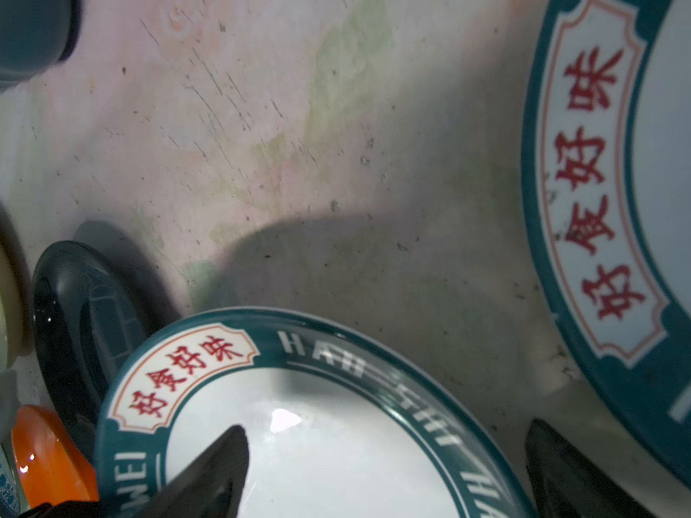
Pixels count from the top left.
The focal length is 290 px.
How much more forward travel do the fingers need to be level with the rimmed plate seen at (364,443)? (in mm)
9

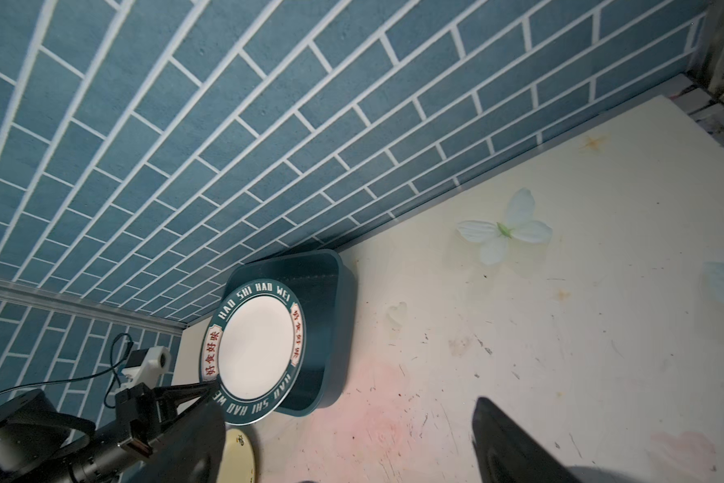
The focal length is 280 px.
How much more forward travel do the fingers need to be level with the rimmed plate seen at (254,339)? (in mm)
242

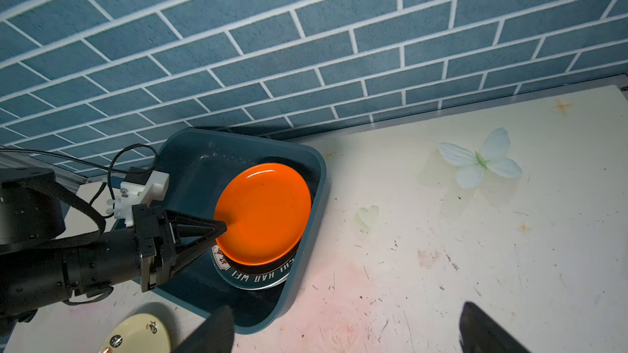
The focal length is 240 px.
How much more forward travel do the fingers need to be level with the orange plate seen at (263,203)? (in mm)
265

